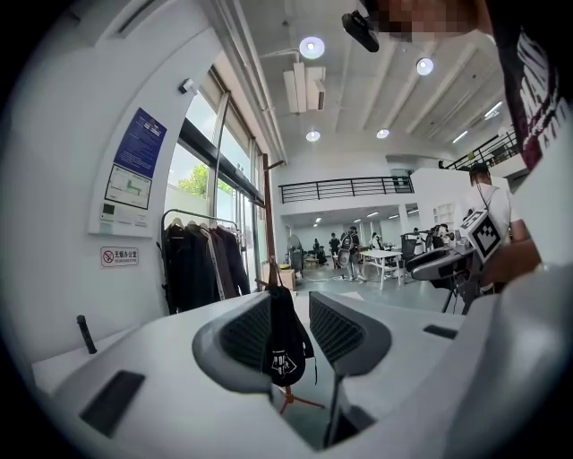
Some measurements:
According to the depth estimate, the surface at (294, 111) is 3.4 metres from the camera.
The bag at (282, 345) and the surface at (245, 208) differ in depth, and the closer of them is the bag at (282, 345).
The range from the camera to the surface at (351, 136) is 5.1 metres.
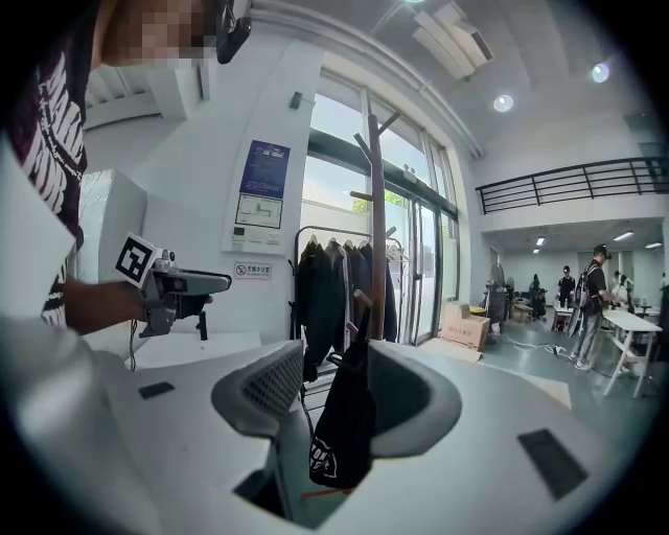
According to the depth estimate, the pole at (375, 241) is 0.4 metres from the camera.
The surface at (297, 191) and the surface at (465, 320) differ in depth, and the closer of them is the surface at (297, 191).
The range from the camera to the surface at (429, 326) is 2.5 metres.
